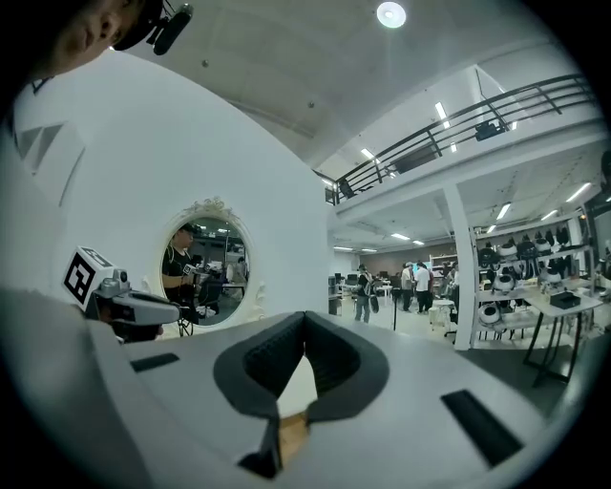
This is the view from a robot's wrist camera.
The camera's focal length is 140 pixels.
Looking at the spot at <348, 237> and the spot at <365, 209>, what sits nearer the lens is the spot at <365, 209>.
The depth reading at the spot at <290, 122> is 3.80 m.
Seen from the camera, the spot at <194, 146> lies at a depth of 0.65 m.
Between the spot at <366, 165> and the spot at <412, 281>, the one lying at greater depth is the spot at <412, 281>.
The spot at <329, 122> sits 3.59 m from the camera.
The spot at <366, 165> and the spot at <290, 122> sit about 2.84 m from each other.
